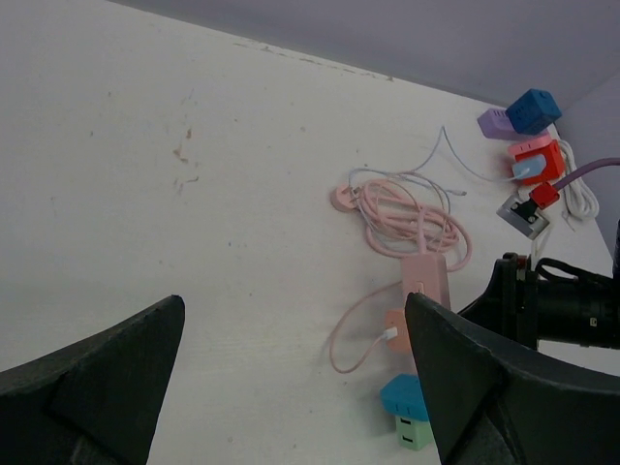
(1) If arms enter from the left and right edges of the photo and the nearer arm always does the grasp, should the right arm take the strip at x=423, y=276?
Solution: Yes.
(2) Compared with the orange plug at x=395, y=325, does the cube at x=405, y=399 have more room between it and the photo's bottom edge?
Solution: No.
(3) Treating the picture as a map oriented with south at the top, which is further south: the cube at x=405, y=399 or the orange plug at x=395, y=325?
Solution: The orange plug.
